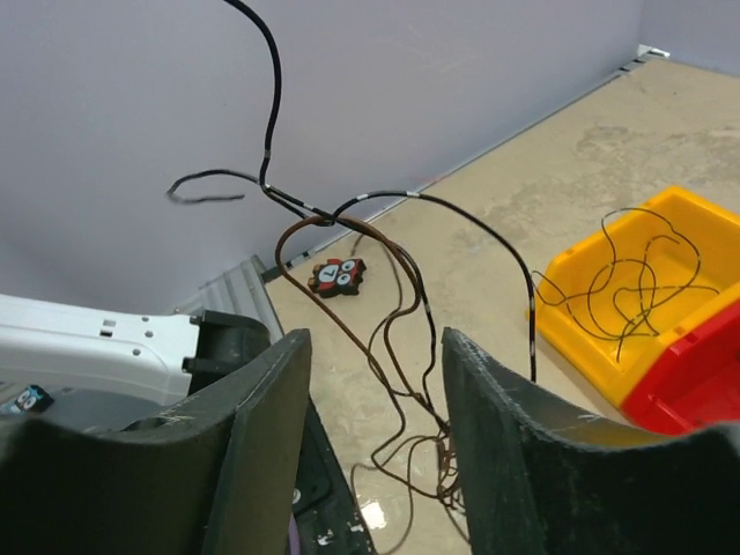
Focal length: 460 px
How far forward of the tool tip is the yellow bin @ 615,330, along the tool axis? approx. 15.8 centimetres
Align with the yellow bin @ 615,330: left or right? right
